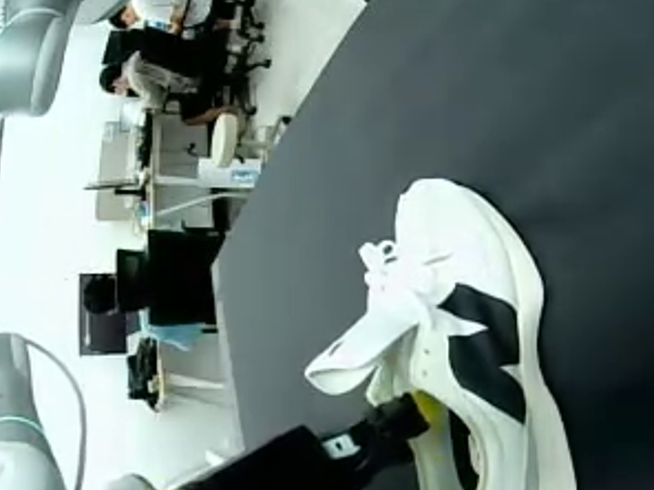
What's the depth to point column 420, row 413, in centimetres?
The camera is 28 cm from point column 420, row 413.
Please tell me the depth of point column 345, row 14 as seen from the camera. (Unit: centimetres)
I'd estimate 233 cm.
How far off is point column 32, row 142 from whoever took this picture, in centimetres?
The camera is 333 cm from point column 32, row 142.
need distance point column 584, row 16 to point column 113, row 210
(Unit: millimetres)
3573 mm
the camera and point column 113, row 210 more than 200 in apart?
nope
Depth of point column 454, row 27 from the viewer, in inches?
Approximately 17 in.
